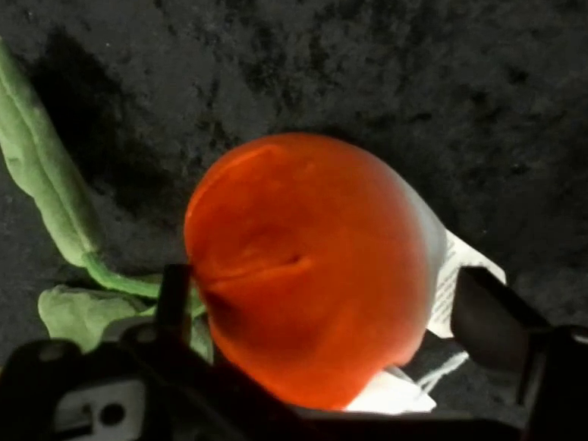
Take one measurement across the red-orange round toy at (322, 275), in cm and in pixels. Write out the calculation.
Actual span ≈ 7.8 cm
Endpoints: (208, 170), (411, 357)
Span in the image = √((411 − 208)² + (357 − 170)²) = 276 px
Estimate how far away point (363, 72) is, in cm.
18.5
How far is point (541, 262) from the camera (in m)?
0.192
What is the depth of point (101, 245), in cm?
18.1
